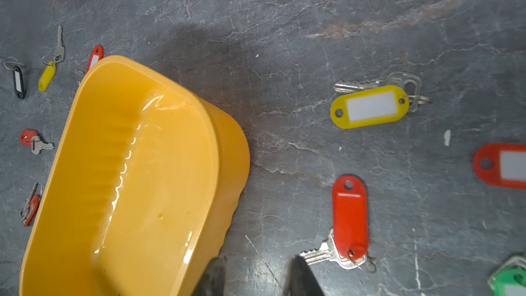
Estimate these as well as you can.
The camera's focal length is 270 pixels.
What does the red-tagged key at pixel column 349, row 191 measure across?
1) 1.8 inches
2) 0.9 inches
3) 0.4 inches
4) 4.0 inches
2
i need the depth for the silver key at pixel column 59, row 51
1) 6.9 inches
2) 14.7 inches
2
What depth would a depth sensor at the camera report for the red-tagged key at pixel column 349, row 191?
1) 12.9 inches
2) 3.9 inches
3) 23.5 inches
4) 7.1 inches
4
